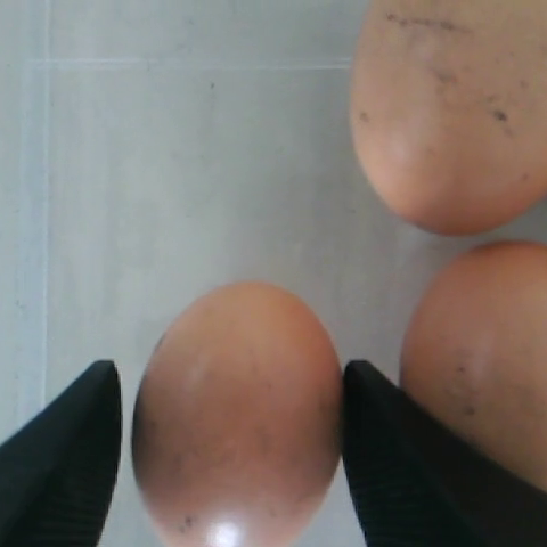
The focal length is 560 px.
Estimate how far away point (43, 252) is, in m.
0.153
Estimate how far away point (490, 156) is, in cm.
9.0
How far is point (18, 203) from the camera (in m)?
0.153
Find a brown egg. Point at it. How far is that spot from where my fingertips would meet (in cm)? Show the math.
Where the fingertips would meet: pixel (237, 400), depth: about 12.0 cm
Brown egg: pixel (235, 426), depth: about 9.4 cm
Forward = object depth - fingertip depth = 9.4 - 12.0 = -2.6 cm
Right of the fingertips: about 0.0 cm
Down from the fingertips: about -0.2 cm
Total distance = sqrt(forward^2 + right^2 + down^2) = sqrt((-2.6)^2 + 0.0^2 + (-0.2)^2) = 2.6 cm
